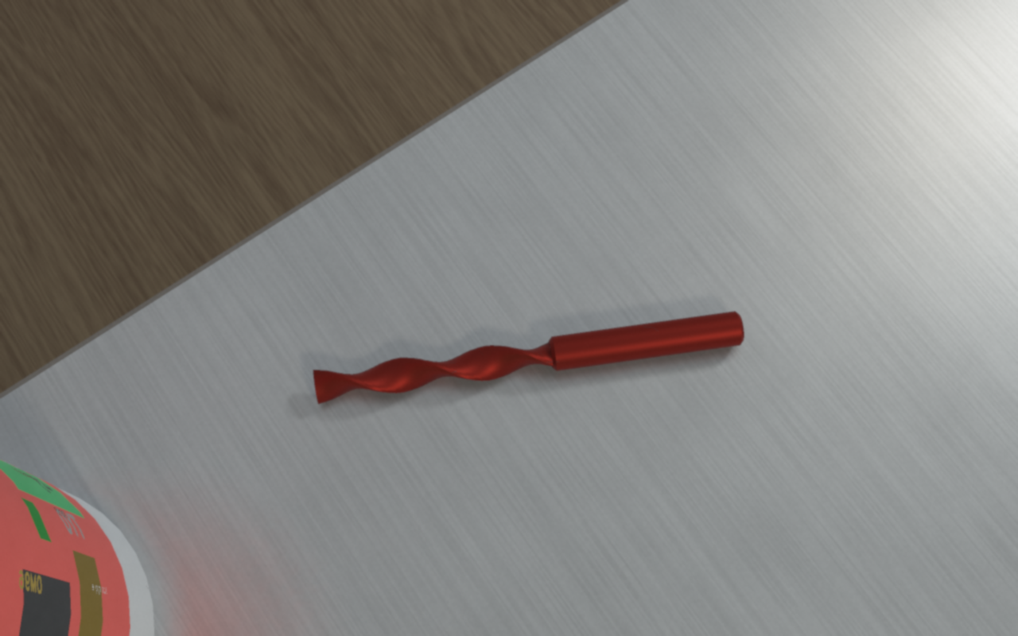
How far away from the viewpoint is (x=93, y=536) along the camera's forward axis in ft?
0.689

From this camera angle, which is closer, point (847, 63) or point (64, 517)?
point (64, 517)

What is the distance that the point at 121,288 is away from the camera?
989 millimetres

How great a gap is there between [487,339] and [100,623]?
92 millimetres

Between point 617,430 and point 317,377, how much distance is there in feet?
0.200

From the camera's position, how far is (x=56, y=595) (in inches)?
7.14

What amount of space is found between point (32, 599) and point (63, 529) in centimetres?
2.4

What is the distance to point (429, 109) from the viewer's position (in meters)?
1.038

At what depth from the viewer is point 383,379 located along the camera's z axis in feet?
0.782

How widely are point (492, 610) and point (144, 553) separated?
6.9 cm

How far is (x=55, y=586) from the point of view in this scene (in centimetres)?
18.2

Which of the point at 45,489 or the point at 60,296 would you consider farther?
the point at 60,296

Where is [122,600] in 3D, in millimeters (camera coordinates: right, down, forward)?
(-69, 50, 213)

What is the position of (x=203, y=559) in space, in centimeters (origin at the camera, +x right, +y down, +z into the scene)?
(-6.0, 4.7, 23.3)

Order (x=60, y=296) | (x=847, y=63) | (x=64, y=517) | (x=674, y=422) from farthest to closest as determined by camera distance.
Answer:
(x=60, y=296), (x=847, y=63), (x=674, y=422), (x=64, y=517)

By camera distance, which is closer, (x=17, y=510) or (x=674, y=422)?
(x=17, y=510)

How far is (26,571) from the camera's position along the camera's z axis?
0.563 feet

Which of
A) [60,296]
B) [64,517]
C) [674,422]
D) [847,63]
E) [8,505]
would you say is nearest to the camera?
[8,505]

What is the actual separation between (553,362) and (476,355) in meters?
0.015

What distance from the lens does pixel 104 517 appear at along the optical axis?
0.767 feet

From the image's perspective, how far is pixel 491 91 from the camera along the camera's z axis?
26.5 centimetres

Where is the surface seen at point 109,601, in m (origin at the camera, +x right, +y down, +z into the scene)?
(-0.069, 0.049, 0.205)

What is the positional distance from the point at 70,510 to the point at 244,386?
0.155 ft
